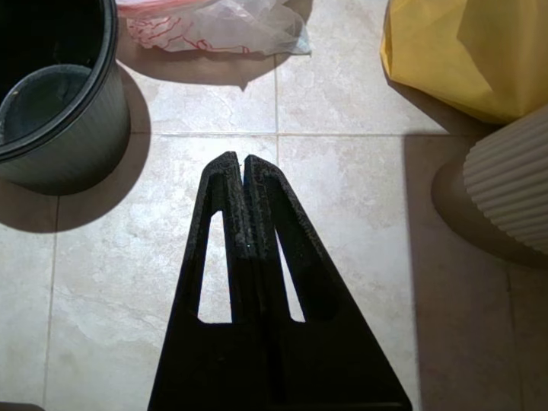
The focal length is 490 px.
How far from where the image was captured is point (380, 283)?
68.9 cm

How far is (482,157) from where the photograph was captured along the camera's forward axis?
0.583 meters

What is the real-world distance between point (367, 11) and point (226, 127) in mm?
282

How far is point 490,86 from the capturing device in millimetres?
608

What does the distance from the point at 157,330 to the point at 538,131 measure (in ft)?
1.612

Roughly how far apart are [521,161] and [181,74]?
448mm

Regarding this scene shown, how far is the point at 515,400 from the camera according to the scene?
0.687 m

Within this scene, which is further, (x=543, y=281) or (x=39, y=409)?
(x=543, y=281)

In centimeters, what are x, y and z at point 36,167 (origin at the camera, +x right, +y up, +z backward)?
(-24.3, 3.9, -46.4)

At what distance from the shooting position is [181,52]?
0.704m

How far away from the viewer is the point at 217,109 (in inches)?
27.51

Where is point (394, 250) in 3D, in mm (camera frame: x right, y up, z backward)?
(161, -60, -700)

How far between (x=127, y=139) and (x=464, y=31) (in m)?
0.448

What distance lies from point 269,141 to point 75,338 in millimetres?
380

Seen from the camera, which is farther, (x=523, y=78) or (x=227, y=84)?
(x=227, y=84)

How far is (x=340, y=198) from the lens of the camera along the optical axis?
70.1 centimetres

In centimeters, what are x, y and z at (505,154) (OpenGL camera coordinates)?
(23.8, 5.3, -54.2)

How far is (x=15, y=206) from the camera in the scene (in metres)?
0.640

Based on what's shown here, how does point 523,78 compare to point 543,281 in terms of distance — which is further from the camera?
point 543,281

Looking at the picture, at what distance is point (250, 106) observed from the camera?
70.5cm

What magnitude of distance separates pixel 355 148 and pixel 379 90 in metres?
0.096
